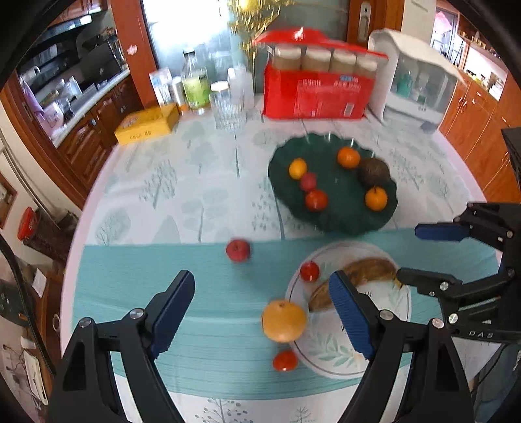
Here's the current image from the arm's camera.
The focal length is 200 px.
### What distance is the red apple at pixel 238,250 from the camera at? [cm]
26.0

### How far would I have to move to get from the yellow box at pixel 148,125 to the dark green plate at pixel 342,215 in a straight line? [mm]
505

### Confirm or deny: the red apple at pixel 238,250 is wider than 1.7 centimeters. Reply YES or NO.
YES

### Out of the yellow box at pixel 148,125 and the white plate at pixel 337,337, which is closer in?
white plate

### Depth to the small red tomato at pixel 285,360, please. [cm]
19.0

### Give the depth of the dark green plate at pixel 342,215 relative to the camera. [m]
0.305

